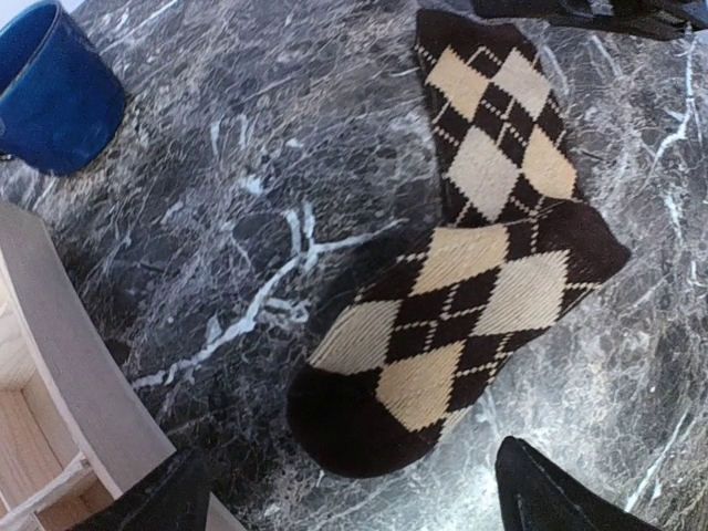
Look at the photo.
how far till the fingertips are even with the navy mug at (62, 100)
roughly 11.2 centimeters

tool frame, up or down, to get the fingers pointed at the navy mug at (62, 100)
up

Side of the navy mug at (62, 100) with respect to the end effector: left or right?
left

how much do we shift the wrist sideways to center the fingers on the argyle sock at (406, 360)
right by 2.4 centimeters

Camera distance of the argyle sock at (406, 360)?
roughly 15.7 centimeters

